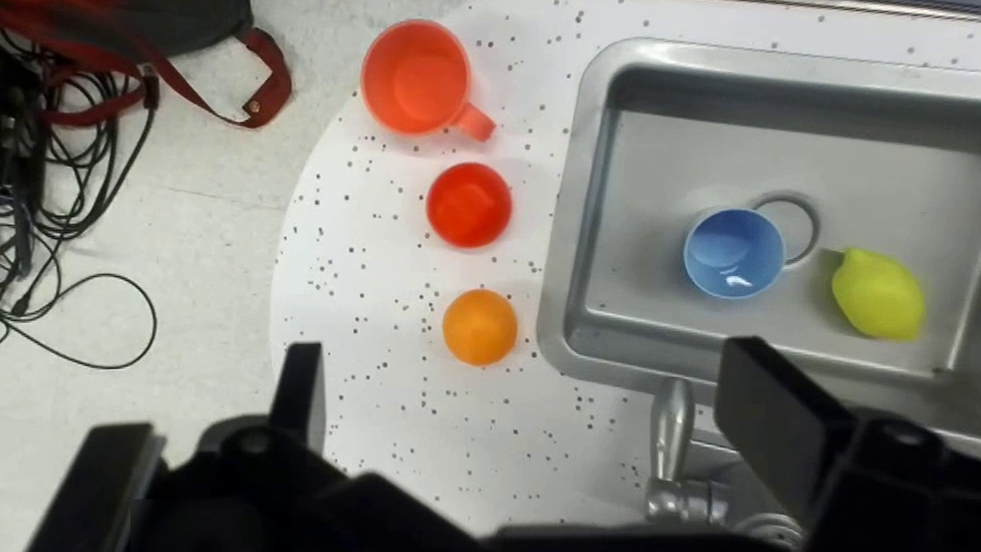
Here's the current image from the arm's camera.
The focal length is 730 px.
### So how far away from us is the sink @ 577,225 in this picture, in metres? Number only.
0.404

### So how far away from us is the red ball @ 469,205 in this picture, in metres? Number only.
0.394

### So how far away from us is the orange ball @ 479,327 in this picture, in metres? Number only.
0.394

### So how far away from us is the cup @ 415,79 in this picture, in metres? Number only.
0.385

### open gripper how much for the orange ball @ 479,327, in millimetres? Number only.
42

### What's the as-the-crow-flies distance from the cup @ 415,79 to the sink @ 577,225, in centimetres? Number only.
11.9

